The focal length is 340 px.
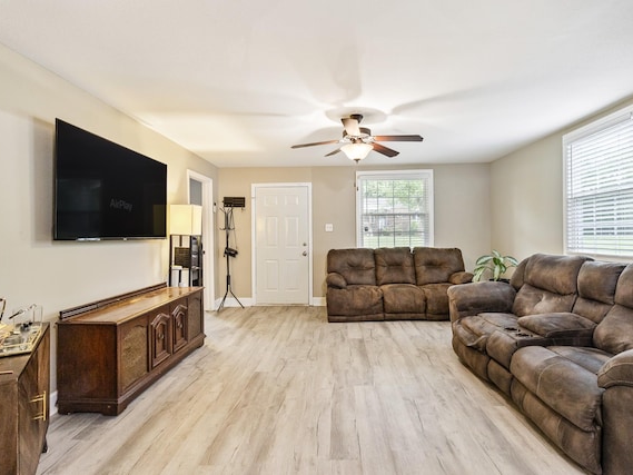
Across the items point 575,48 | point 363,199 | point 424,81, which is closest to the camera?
point 575,48

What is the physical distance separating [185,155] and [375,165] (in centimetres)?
294

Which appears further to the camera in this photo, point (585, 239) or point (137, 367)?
point (585, 239)

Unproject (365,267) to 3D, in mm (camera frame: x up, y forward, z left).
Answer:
(-471, 5229, -775)

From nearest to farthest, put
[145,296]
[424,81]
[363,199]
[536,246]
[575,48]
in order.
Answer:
[575,48]
[424,81]
[145,296]
[536,246]
[363,199]

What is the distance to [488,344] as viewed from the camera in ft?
8.35

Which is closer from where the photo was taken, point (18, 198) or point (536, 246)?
point (18, 198)

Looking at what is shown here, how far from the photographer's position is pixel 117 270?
10.0 ft

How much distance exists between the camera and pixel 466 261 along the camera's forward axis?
561 centimetres

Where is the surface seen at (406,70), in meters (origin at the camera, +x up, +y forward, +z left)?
(1.18, 2.35, -0.64)

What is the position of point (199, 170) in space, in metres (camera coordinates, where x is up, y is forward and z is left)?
(0.97, 4.96, 1.69)

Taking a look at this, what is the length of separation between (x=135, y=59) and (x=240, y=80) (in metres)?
0.68

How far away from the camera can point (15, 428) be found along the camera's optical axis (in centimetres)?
135

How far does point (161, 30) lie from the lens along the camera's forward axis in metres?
1.92

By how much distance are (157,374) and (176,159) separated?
2.57m

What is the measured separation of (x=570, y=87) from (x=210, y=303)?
5.16 meters

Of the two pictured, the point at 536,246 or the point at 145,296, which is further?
the point at 536,246

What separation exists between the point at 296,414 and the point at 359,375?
0.78 metres

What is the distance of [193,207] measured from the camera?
3.91 meters

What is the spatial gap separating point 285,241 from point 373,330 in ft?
7.42

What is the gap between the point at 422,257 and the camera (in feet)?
17.1

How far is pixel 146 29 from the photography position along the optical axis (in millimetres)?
1908

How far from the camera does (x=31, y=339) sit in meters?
1.72
